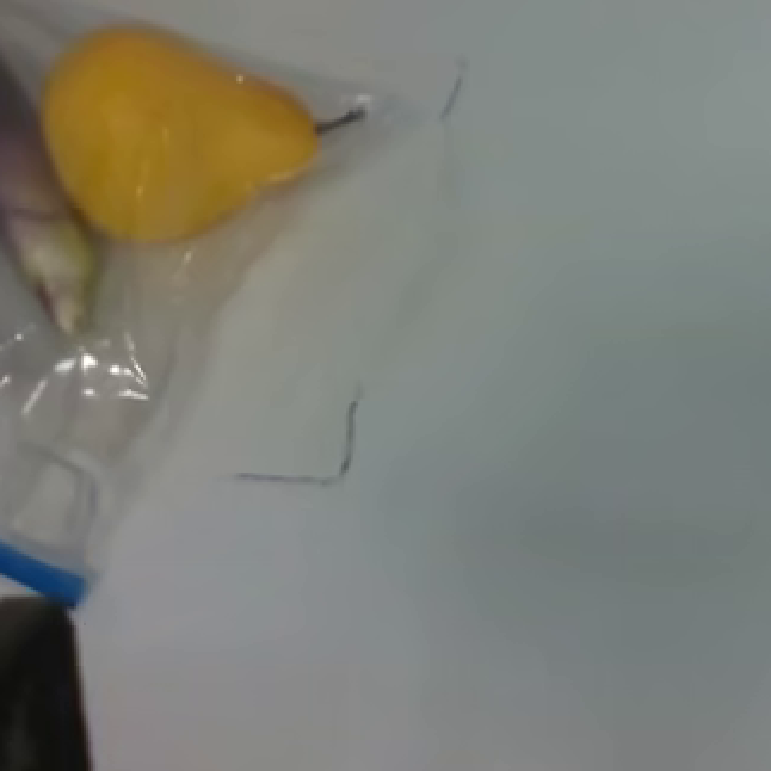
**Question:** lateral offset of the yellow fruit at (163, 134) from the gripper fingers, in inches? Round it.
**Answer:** left by 5in

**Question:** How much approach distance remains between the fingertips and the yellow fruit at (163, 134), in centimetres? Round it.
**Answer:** about 40cm

